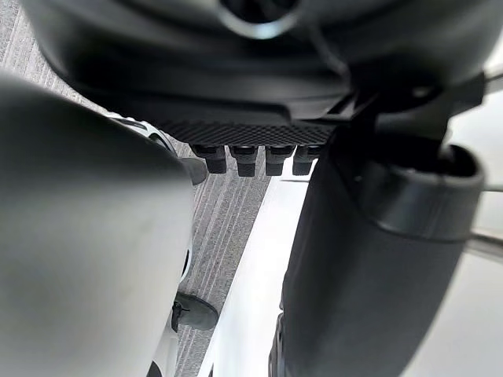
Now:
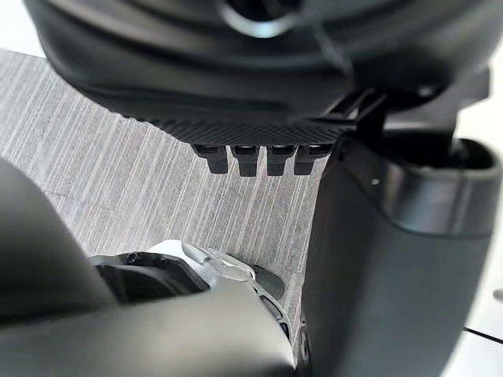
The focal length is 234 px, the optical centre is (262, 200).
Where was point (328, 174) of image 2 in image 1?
on the gripper
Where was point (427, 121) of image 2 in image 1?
moved
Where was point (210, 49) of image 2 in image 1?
moved
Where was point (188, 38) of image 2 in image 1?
moved
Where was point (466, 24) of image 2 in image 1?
on the gripper
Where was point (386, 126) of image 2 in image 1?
moved
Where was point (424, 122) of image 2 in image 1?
moved
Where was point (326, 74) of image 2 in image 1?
on the gripper
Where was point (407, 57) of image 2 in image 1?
on the gripper
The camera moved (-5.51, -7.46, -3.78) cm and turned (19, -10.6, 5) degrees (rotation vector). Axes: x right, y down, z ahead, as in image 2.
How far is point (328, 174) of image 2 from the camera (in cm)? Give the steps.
Match in image 1: it moves with the camera, so can't triangulate
Depth ≈ 5.8 cm
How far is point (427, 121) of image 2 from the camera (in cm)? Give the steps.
Match in image 1: it moved, so can't triangulate
Depth ≈ 4.2 cm
